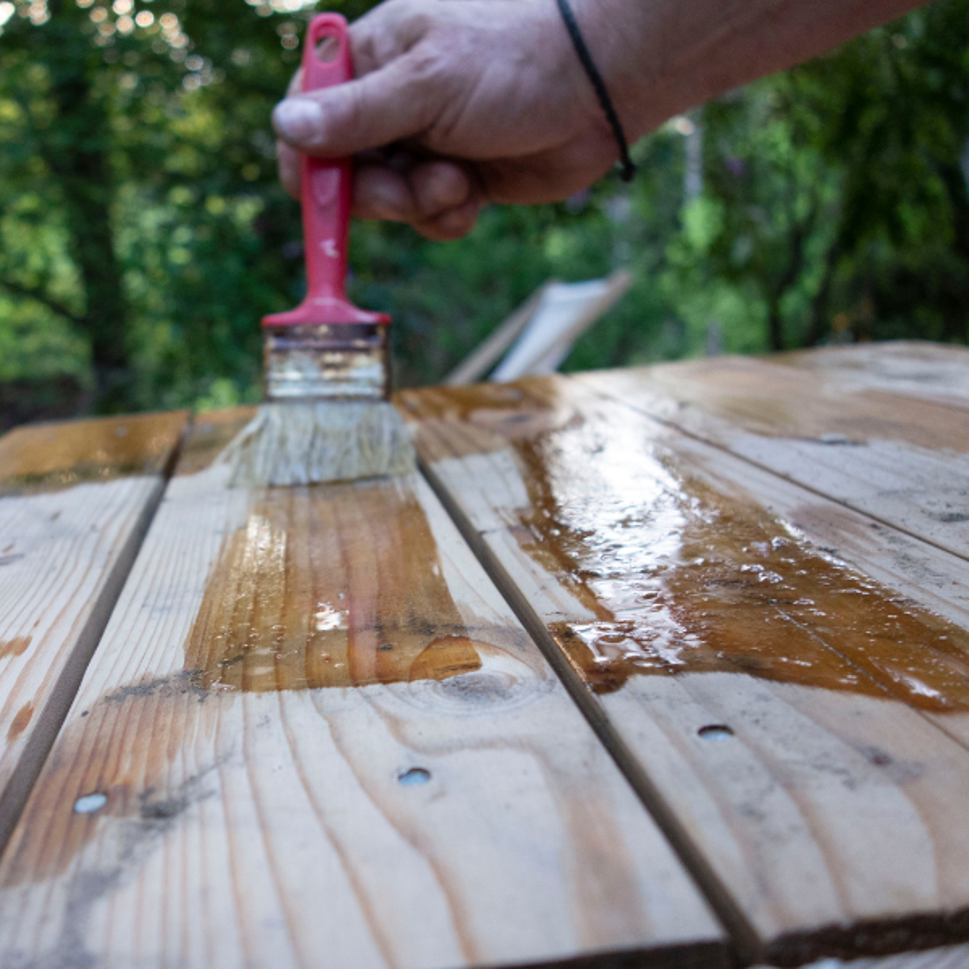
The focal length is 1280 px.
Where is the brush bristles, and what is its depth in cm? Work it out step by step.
Pixel: (320, 444)
Endpoints: (220, 456), (409, 438)
Apparent size = √((409 - 220)² + (456 - 438)²) = 190 px
Actual size ≈ 7.0 cm
Depth = focal length × actual size / apparent size = 1280 × 7.0 / 190 = 47.2 cm
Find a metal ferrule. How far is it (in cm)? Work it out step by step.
Pixel: (328, 362)
Endpoints: (265, 364), (390, 360)
Apparent size = √((390 - 265)² + (364 - 360)²) = 125 px
Actual size ≈ 5.0 cm
Depth = focal length × actual size / apparent size = 1280 × 5.0 / 125 = 51.2 cm
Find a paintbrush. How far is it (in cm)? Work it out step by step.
Pixel: (323, 336)
Endpoints: (320, 482), (330, 13)
Apparent size = √((330 - 320)² + (482 - 13)²) = 469 px
Actual size ≈ 18.6 cm
Depth = focal length × actual size / apparent size = 1280 × 18.6 / 469 = 50.8 cm
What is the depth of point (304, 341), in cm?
51.0
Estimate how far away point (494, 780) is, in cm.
27.0
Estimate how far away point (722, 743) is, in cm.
27.4
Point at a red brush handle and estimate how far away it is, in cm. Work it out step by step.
Pixel: (327, 194)
Endpoints: (327, 13), (327, 320)
Apparent size = 320 - 13 = 307 px
Actual size ≈ 13.2 cm
Depth = focal length × actual size / apparent size = 1280 × 13.2 / 307 = 55.0 cm
